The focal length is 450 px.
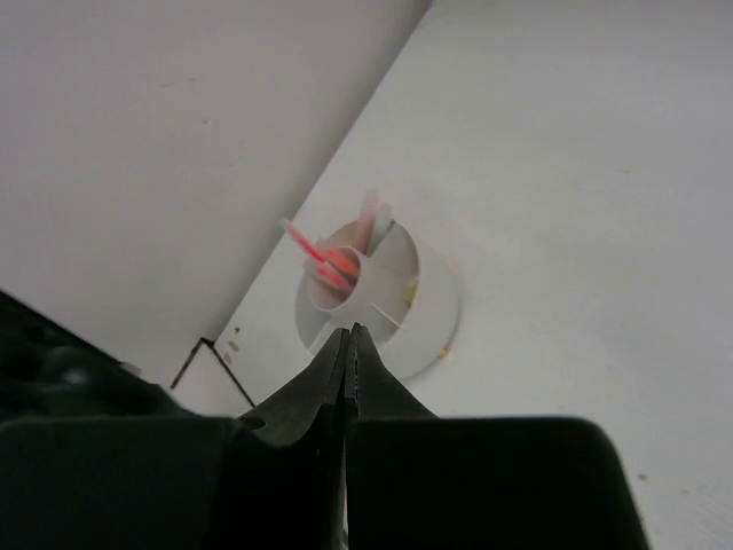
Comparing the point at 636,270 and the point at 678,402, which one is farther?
the point at 636,270

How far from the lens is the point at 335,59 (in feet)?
2.087

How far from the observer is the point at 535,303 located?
15.80 inches

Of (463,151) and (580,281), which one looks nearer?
(580,281)

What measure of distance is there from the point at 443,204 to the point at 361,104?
27.1 centimetres

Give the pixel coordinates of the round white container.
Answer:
(441, 308)

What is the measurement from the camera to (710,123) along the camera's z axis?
366mm

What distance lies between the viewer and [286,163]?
25.80 inches

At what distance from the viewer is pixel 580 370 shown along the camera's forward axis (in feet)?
1.177

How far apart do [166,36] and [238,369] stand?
41.9cm

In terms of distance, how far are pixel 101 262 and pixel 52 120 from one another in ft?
0.562

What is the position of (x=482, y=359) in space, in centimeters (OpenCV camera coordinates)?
(10.4, 7.4, 41.2)

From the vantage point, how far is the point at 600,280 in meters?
0.374

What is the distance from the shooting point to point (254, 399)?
57.8 cm

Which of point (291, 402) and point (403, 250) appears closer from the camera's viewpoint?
point (291, 402)

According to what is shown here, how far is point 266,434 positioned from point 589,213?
40.4cm

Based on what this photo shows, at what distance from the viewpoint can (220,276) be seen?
0.665 meters

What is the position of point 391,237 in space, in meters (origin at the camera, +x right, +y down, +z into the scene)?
(0.020, -0.036, 0.409)
